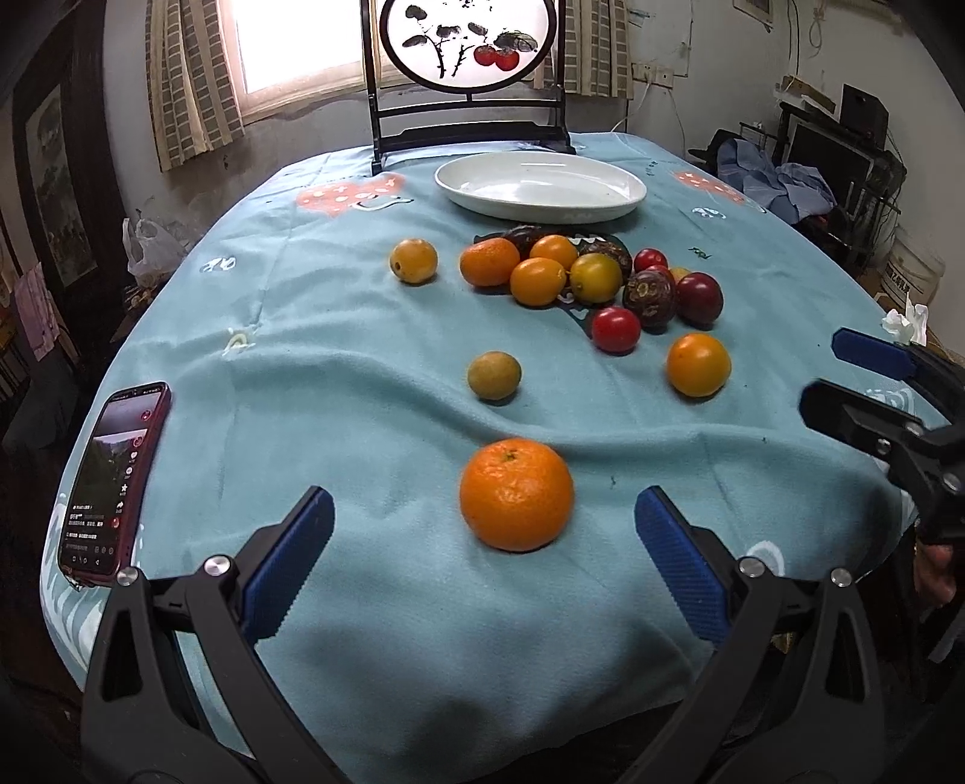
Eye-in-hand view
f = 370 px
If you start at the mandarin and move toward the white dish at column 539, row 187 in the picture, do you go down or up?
Up.

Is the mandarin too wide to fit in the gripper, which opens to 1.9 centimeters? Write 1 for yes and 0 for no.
1

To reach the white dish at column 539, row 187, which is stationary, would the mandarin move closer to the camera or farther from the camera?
Farther.

